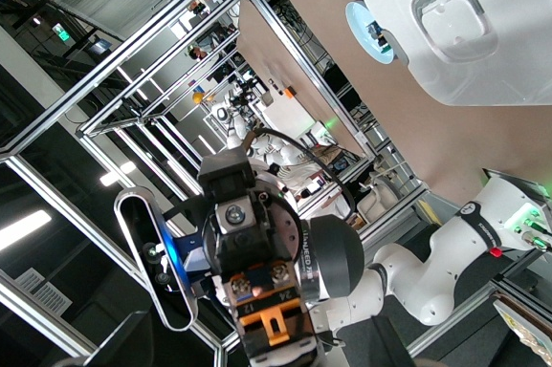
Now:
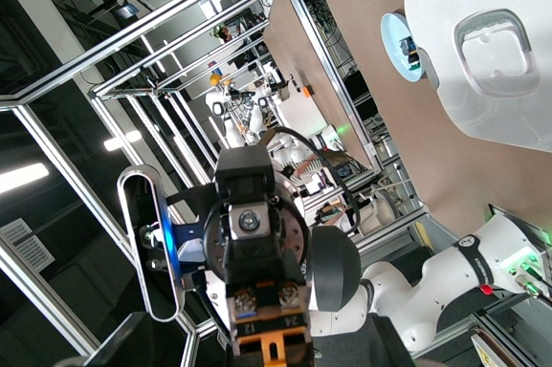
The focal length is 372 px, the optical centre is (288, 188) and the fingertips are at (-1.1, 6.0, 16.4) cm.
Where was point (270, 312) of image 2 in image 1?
[265, 290]
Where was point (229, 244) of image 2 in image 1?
[220, 239]
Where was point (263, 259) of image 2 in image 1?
[251, 245]
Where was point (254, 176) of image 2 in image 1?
[234, 174]
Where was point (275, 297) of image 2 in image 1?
[267, 277]
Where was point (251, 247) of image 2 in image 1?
[241, 238]
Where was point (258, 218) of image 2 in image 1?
[243, 211]
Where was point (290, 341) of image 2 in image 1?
[288, 314]
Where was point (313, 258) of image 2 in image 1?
[315, 248]
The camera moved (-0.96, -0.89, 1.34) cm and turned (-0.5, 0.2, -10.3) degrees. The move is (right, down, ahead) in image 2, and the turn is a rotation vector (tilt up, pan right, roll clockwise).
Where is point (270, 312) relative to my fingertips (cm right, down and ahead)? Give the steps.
Same point in image 1: (265, 290)
Lens distortion: small
With the camera's turn undone = (265, 290) rotated by (0.5, -0.2, 10.3) degrees = (246, 281)
Shift in y = 281 − 312 = -31 px
Pixels from centre = 281 − 188 = 93 px
Depth = (focal length × move down − pixels from centre × move ahead) ÷ shift = (372 × (-0.89) − 93 × 1.34) ÷ (-31) = (-331.08 − 124.62) ÷ (-31) = -455.7 ÷ (-31) = 14.7 cm
Right of the camera = (x − centre x) × depth ÷ focal length = (270 − 288) × 14.7 ÷ 372 = -0.7 cm
Down from the camera = (y − centre y) × depth ÷ focal length = (312 − 188) × 14.7 ÷ 372 = 4.9 cm
From the fingertips = (right, down, depth) − fingertips = (-0.7, 4.9, 14.7) − (-1.1, 6.0, 16.4) = (0.4, -1.1, -1.7) cm
Between the fingers? maybe
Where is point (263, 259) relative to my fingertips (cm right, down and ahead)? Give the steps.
Same point in image 1: (251, 245)
Lens distortion: small
With the camera's turn undone = (251, 245) rotated by (0.5, -0.2, 10.3) degrees = (240, 234)
Shift in y = 234 − 259 = -25 px
Pixels from centre = 234 − 188 = 46 px
Depth = (focal length × move down − pixels from centre × move ahead) ÷ shift = (372 × (-0.89) − 46 × 1.34) ÷ (-25) = (-331.08 − 61.64) ÷ (-25) = -392.72 ÷ (-25) = 15.7 cm
Right of the camera = (x − centre x) × depth ÷ focal length = (263 − 288) × 15.7 ÷ 372 = -1.1 cm
Down from the camera = (y − centre y) × depth ÷ focal length = (259 − 188) × 15.7 ÷ 372 = 3.0 cm
From the fingertips = (right, down, depth) − fingertips = (-1.1, 3.0, 15.7) − (-1.1, 6.0, 16.4) = (0.0, -3.0, -0.7) cm
Between the fingers? no
